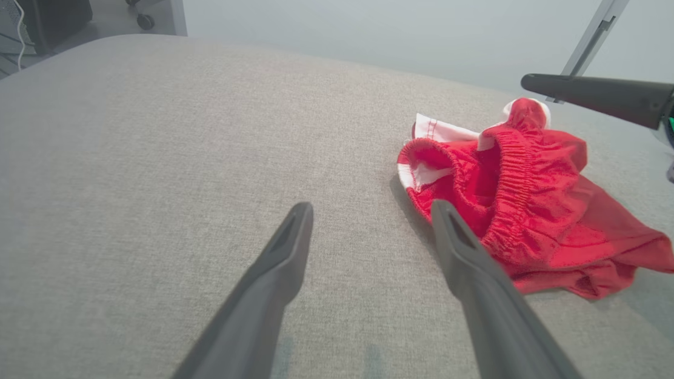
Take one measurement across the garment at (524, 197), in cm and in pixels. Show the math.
Actual size ≈ 17.3 cm
Opposite edges: (442, 122), (622, 288)
Size in the image = sqrt((622 - 442)^2 + (288 - 122)^2) = 245 px
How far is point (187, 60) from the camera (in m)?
0.35
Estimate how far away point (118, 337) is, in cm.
13.7
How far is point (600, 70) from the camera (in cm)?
78.0
